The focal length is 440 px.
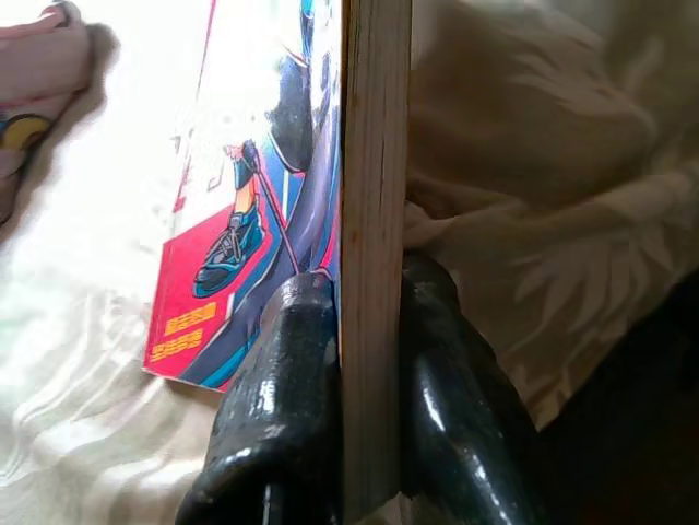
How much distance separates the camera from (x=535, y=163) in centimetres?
12.3

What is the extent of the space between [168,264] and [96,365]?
0.184ft

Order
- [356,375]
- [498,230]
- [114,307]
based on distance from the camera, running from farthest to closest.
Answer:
[114,307] > [498,230] > [356,375]

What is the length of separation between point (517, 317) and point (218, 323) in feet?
0.314

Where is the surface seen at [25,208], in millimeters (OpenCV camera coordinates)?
(-286, -43, 390)

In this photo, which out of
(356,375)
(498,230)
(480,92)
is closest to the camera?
(356,375)

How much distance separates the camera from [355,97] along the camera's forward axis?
6.5cm

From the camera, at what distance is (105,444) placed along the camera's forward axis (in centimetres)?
16.6

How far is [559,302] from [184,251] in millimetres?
141

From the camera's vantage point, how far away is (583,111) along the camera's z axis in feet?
0.430

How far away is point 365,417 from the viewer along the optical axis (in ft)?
0.212

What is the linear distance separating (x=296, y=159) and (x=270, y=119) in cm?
2.7

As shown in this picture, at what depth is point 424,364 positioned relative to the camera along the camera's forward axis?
2.40 inches

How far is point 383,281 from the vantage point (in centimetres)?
6.7

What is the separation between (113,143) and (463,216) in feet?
1.047

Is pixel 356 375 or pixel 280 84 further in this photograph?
pixel 280 84

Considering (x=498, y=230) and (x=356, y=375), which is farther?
(x=498, y=230)

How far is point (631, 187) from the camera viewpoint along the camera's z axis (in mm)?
128

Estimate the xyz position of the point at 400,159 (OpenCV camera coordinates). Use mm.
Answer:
(9, -15, 69)

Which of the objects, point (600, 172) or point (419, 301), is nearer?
point (419, 301)

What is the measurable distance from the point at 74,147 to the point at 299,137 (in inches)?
14.25

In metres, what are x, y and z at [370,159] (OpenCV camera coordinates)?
(0.004, -0.015, 0.066)

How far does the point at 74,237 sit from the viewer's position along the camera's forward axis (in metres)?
0.285
